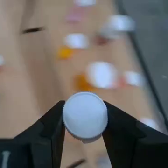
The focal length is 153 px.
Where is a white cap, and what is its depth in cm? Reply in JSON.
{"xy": [84, 116], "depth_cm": 8.8}
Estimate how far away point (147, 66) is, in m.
1.67
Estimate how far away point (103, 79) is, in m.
0.24
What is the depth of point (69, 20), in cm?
32.0
